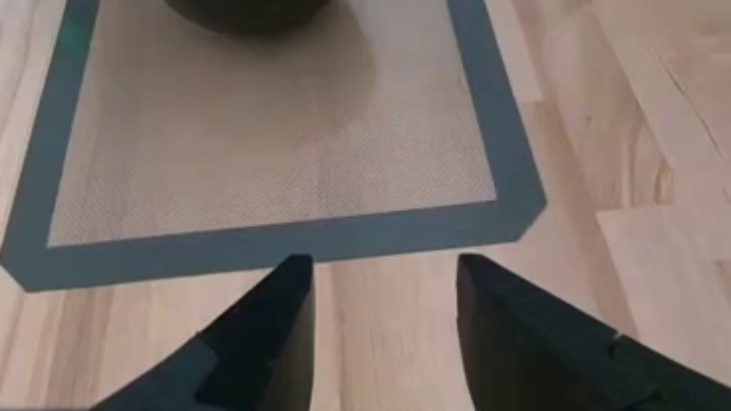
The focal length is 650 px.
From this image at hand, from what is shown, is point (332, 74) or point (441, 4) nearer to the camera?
point (332, 74)

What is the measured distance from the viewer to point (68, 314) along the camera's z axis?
0.322 metres

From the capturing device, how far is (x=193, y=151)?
37.3 centimetres

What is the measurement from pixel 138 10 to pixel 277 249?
0.228 meters

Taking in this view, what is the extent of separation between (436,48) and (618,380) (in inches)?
14.28

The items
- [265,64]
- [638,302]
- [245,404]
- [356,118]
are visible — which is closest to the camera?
[245,404]

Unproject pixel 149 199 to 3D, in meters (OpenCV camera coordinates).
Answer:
(-0.122, -0.004, 0.357)

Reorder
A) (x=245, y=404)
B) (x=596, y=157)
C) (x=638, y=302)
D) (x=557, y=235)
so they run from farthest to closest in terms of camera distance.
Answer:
(x=596, y=157) > (x=557, y=235) > (x=638, y=302) > (x=245, y=404)

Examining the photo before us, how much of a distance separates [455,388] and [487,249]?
0.073 m

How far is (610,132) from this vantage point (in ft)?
1.201

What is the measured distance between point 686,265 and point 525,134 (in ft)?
0.349

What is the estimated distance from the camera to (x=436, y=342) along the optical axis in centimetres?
30.6

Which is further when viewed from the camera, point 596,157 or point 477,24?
point 477,24

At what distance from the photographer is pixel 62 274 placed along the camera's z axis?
0.334 m

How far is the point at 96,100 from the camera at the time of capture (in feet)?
1.315

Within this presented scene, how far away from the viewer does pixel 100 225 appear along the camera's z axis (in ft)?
1.147

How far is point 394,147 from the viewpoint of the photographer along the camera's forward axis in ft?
1.206

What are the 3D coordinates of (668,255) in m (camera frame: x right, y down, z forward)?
(0.148, 0.024, 0.324)

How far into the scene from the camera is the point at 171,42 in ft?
1.397

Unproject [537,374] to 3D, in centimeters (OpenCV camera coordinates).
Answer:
(1.9, 1.9, 7.5)

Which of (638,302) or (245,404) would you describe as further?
(638,302)

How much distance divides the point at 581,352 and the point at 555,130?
0.314 meters

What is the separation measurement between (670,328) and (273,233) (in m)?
0.197
